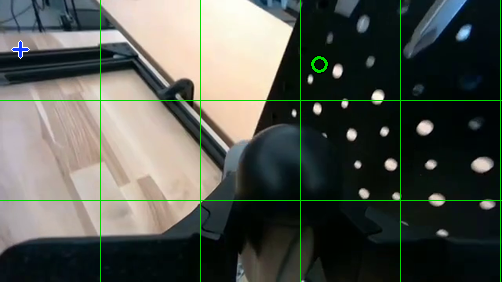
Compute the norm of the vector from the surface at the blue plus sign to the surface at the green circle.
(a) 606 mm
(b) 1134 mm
(a) 606 mm
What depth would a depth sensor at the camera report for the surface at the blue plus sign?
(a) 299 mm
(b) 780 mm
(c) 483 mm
(c) 483 mm
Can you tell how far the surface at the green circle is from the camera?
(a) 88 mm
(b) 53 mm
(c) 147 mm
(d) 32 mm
(c) 147 mm
